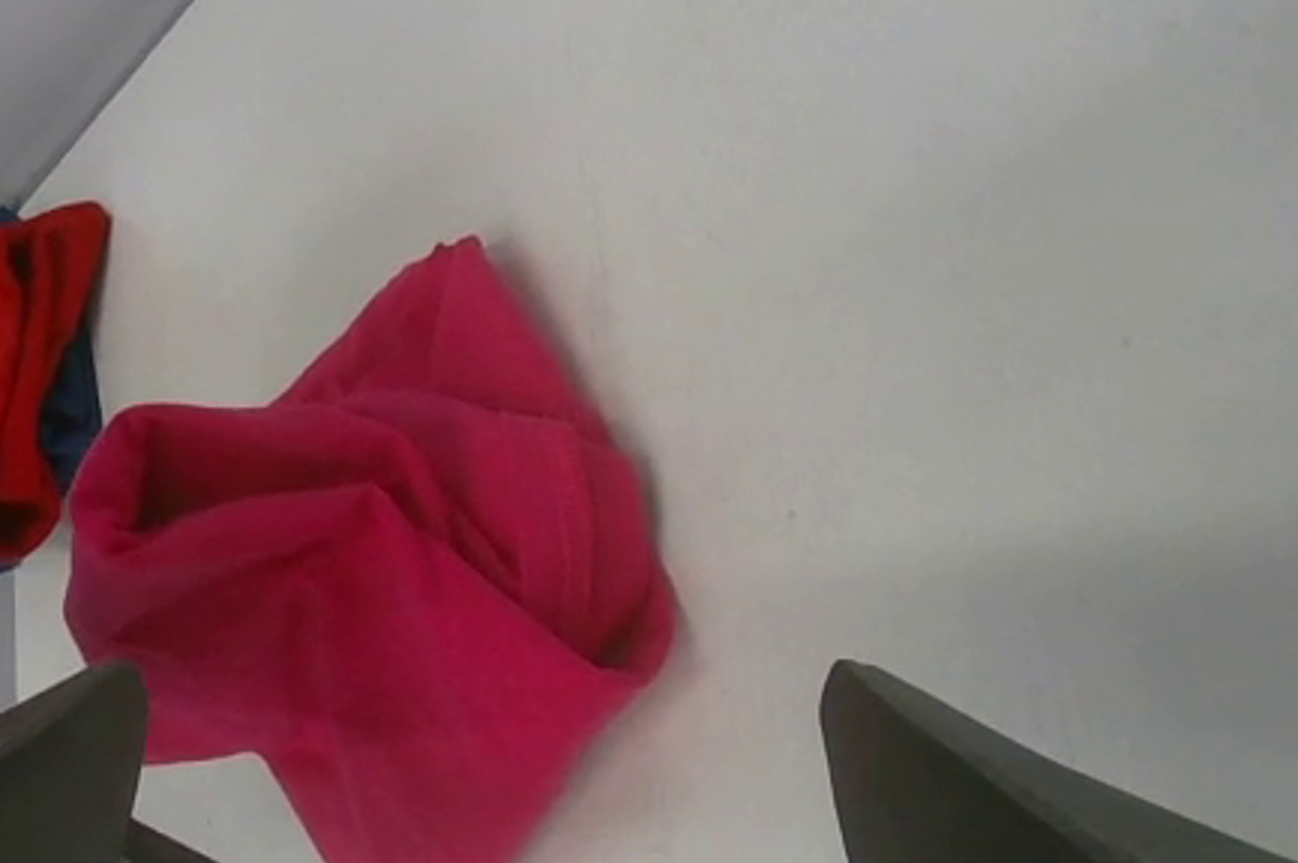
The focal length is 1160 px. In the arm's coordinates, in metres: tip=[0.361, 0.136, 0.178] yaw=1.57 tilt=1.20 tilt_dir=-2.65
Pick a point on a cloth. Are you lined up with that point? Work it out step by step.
Cloth: at (385, 582)
Going straight down, the gripper lands at: (1063, 653)
Error right in the image ≈ -0.168 m
Error up in the image ≈ 0.019 m
Image right, in the arm's axes = (cos(yaw), sin(yaw)) = (cos(1.57), sin(1.57)) = (0.001, 1.000)
Image up, in the arm's axes = (-sin(yaw), cos(yaw)) = (-1.000, 0.001)
Move = error right * image right + error up * image up = -0.168 * (0.001, 1.000) + 0.019 * (-1.000, 0.001) = (-0.019, -0.168) m
New position = tip + move = (0.361, 0.136) + (-0.019, -0.168) = (0.342, -0.032) m
Distance to move = sqrt((-0.019)^2 + (-0.168)^2) = 0.169 m
Lined up (within 0.02 m)? 0.169 >= 0.02, so no
